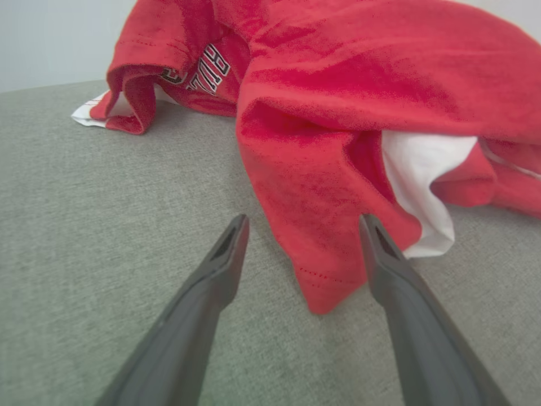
(1) Is the gap between the camera and the surface at column 399, row 322 smaller than 12 cm? (yes/no)
Solution: Yes
(2) What's the as-the-crow-flies distance from the surface at column 138, row 177 to the surface at column 533, row 91 in cm? No need to be exact.
Solution: That's roughly 21 cm.
(3) If I drew a straight line from the surface at column 386, row 285 to the surface at column 207, row 213, how long would it be in cm? No need to be exact.
Solution: Roughly 10 cm in a straight line.
(4) Estimate the camera's range to the surface at column 90, row 48. (in cm) No need to be exact.
Solution: Estimated at 41 cm.
